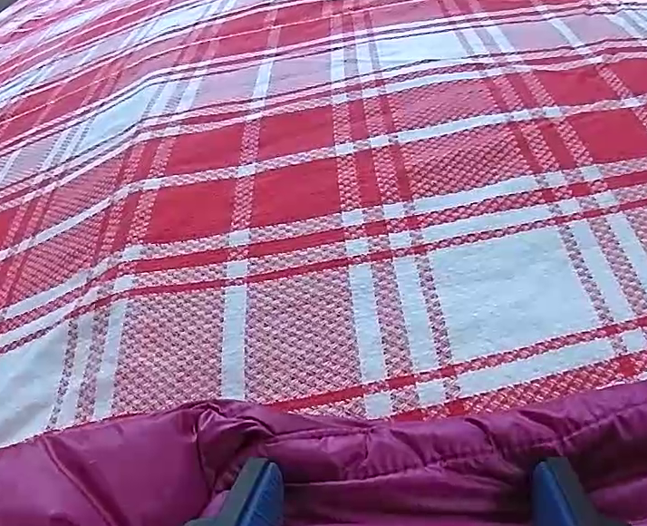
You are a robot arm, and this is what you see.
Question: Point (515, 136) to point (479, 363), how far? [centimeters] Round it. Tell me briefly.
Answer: Just about 10 centimeters.

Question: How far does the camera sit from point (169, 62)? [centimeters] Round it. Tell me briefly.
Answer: Depth: 32 centimeters.

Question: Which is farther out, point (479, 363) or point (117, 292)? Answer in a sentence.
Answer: Point (117, 292) is deeper.

